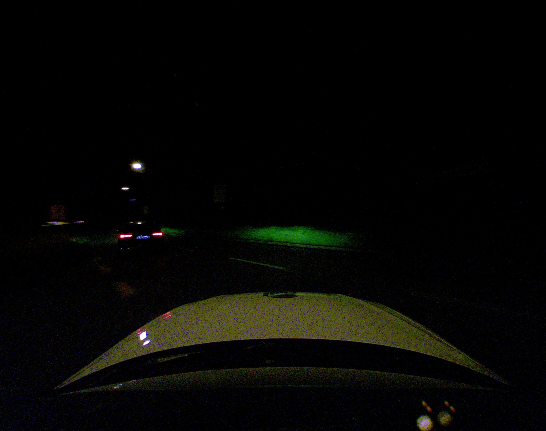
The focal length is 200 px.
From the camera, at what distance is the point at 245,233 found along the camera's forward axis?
13858 mm

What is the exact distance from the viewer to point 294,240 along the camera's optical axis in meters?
10.7

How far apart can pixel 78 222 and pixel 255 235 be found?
93.2 metres

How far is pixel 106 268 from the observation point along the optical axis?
6.93m

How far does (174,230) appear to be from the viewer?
23994 millimetres

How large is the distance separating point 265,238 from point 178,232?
1388cm

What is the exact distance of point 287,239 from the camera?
36.3 feet

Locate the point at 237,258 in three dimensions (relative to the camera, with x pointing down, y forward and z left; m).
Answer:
(1.66, 7.77, 1.52)

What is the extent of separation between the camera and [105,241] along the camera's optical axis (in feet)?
57.7

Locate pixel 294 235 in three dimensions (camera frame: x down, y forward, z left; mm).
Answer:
(1069, 10643, -915)

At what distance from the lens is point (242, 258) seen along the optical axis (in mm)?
7707

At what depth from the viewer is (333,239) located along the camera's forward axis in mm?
9188

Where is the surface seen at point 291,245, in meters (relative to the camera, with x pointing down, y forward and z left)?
(1.57, 10.57, -0.76)

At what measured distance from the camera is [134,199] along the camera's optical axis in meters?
59.9
